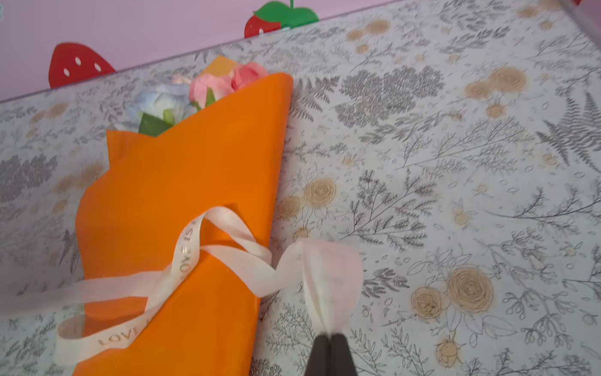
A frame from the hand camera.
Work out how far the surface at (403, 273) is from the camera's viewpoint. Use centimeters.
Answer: About 27.2 cm
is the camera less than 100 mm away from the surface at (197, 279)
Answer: No
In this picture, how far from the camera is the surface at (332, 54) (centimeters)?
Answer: About 46.8 cm
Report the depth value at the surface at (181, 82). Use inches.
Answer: About 17.2 in
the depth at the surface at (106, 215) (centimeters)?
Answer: About 37.1 cm
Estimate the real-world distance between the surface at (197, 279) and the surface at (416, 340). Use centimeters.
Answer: About 21.0 cm
